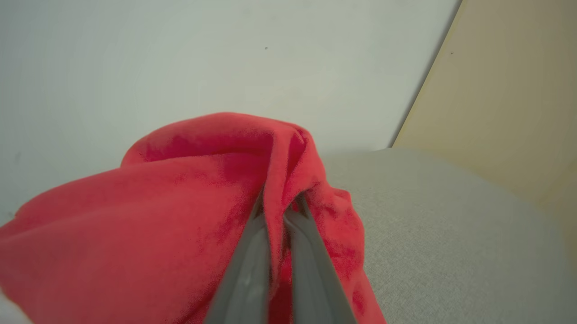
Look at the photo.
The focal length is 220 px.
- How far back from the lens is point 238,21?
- Approximately 14.0 inches.
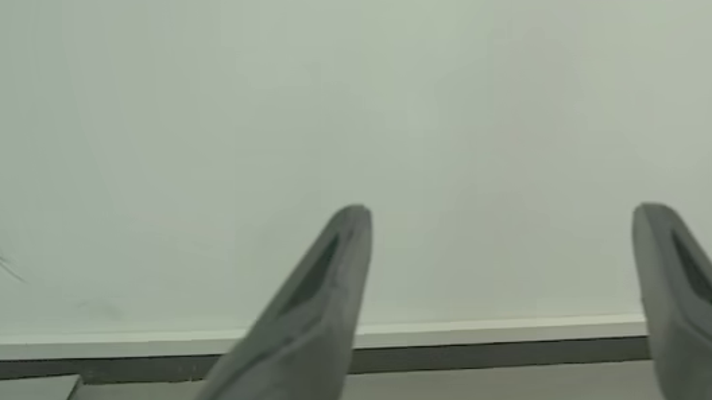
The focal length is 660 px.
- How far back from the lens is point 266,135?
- Approximately 26.5 inches.
